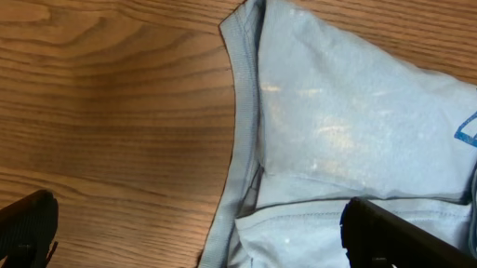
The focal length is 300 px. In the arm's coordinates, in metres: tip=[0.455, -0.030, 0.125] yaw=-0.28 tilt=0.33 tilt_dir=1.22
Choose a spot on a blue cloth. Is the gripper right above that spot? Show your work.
Blue cloth: at (361, 125)
Spot straight below the gripper: (196, 124)
Offset right in the image ≈ 0.119 m
Offset up in the image ≈ 0.002 m
Image right, in the arm's axes = (cos(yaw), sin(yaw)) = (cos(-0.28), sin(-0.28)) = (0.961, -0.276)
Image up, in the arm's axes = (-sin(yaw), cos(yaw)) = (0.276, 0.961)
Move = offset right × image right + offset up × image up = 0.119 × (0.961, -0.276) + 0.002 × (0.276, 0.961) = (0.115, -0.031) m
New position = tip + move = (0.455, -0.030) + (0.115, -0.031) = (0.570, -0.061) m
Length of the move = √(0.115² + (-0.031)²) = 0.119 m
Lined up (within 0.02 m)? 0.119 ≥ 0.02, so no
